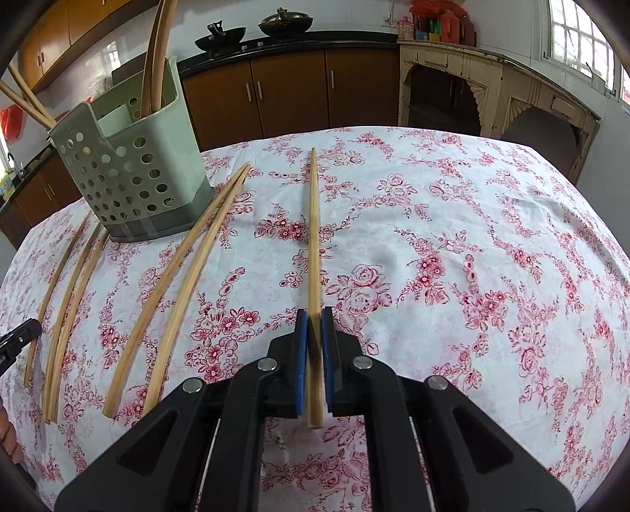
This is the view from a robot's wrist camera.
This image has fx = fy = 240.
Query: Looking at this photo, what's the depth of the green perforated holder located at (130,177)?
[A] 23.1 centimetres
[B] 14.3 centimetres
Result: B
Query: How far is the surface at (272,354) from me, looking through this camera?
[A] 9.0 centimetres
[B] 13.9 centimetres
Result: A
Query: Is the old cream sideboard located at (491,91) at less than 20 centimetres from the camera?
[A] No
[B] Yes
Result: A
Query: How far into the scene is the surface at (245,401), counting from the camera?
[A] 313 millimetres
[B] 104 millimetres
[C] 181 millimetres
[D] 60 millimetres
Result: D
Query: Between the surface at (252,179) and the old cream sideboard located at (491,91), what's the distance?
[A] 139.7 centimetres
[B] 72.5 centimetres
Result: B
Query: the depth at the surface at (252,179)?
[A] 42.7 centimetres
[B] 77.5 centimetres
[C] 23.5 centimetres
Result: C
